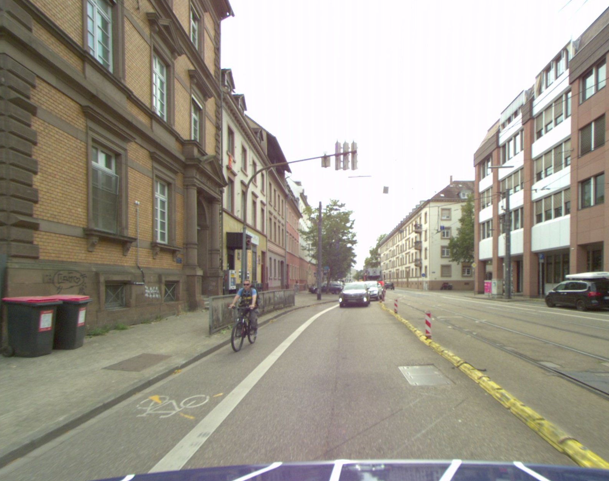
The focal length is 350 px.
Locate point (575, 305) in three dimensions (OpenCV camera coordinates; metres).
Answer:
(14.79, 3.50, 17.10)

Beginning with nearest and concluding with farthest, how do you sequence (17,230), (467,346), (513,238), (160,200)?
1. (17,230)
2. (467,346)
3. (160,200)
4. (513,238)

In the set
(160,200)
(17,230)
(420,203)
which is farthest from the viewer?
(420,203)

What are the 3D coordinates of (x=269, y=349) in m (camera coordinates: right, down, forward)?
(-0.84, 2.81, 8.76)

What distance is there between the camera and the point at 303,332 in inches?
454

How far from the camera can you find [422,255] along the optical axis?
62.6m

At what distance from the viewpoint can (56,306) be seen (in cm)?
716

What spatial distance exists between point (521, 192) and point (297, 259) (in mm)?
29134

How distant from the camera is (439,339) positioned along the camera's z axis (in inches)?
358

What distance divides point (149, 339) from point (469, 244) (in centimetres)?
4854

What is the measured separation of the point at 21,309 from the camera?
650 centimetres

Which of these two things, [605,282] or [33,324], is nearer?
[33,324]

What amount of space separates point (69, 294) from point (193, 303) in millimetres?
5912

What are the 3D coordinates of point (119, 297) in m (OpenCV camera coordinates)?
(-5.12, 1.67, 10.28)

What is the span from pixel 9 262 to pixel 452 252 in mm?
52416

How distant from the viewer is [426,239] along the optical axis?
60749mm

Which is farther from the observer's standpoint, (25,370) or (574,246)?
(574,246)

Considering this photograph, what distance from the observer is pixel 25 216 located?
7.60m

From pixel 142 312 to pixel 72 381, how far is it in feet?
16.9

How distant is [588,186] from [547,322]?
14.4 m

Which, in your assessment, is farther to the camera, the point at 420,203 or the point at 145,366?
the point at 420,203

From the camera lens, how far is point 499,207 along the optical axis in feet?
107

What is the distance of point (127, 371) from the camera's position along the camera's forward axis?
643 cm
